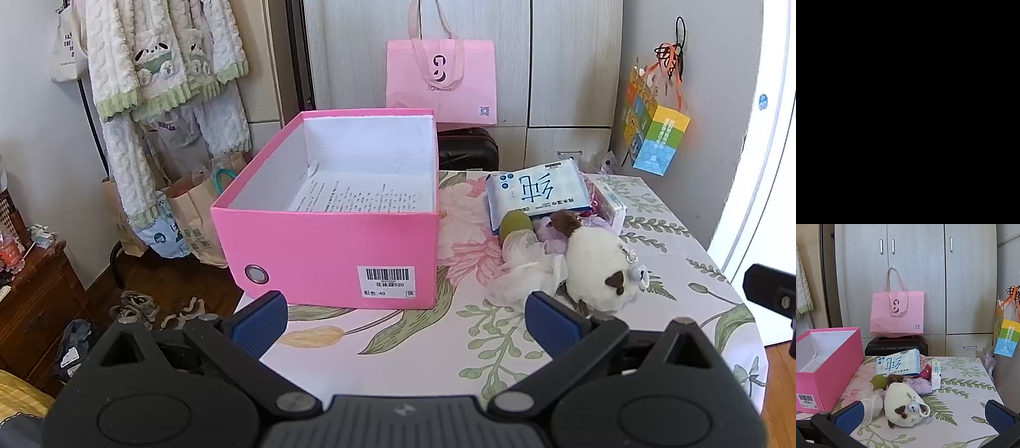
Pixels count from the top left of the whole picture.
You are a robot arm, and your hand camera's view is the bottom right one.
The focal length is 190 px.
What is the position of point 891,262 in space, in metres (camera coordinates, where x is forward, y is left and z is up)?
(1.112, 0.107, 0.459)

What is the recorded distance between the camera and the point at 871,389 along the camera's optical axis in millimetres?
450

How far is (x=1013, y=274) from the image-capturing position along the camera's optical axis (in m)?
0.900

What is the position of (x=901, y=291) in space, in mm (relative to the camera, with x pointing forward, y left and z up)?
(1168, 43, 279)

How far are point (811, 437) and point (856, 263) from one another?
1199 mm

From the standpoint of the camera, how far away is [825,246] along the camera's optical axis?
1230 millimetres

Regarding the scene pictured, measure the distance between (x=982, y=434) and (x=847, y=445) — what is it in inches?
12.20

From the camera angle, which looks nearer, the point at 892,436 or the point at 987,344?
the point at 892,436

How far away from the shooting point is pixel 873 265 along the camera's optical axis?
1.121m

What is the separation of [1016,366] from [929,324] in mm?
605

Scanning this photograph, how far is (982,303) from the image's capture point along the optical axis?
1168 millimetres

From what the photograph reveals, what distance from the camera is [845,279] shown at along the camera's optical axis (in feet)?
3.784

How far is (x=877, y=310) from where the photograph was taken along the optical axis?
1109 millimetres

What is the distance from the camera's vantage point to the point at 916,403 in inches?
12.22

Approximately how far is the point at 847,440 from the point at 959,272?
1192 millimetres

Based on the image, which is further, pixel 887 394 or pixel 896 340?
pixel 896 340

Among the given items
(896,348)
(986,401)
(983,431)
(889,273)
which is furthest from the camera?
(889,273)
